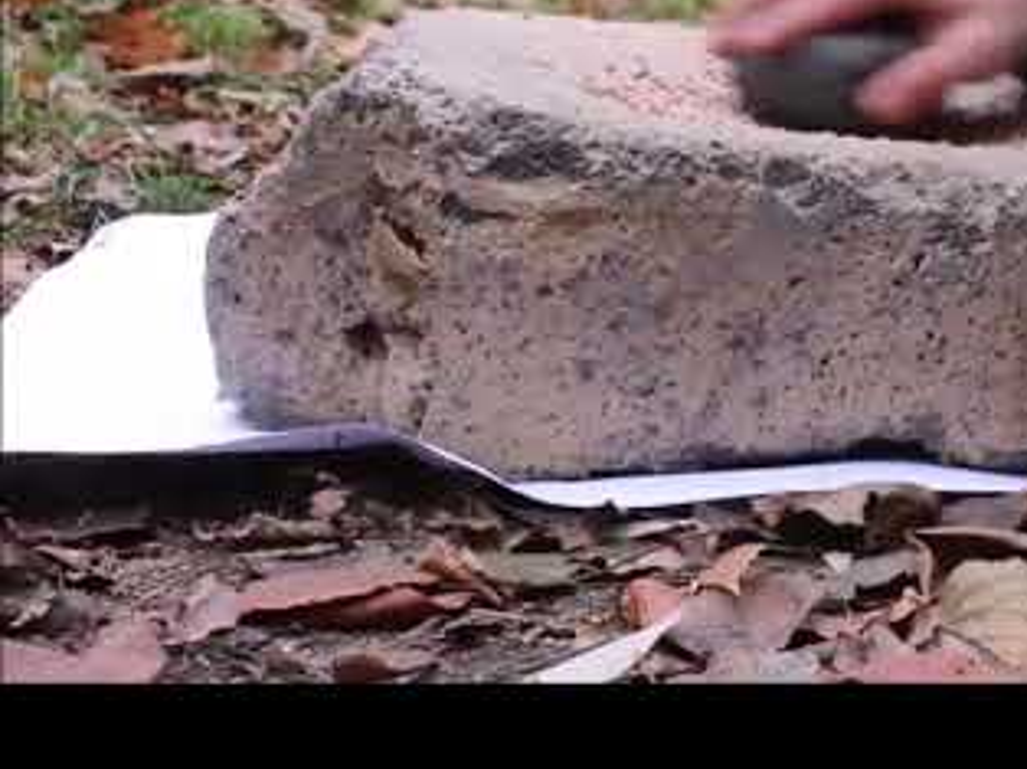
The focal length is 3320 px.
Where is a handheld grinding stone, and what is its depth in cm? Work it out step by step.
Pixel: (822, 76)
Opposite edges: (744, 106), (917, 40)
Apparent span = sqrt((917 - 744)^2 + (106 - 40)^2) = 185 px
Real span: about 11.0 cm
Distance = focal length * real span / apparent span = 3320 * 11.0 / 185 = 197.4 cm
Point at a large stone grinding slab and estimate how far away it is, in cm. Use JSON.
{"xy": [776, 276], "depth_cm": 187.2}
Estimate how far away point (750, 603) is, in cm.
179.4
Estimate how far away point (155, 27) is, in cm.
188.7
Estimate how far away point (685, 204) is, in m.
1.860
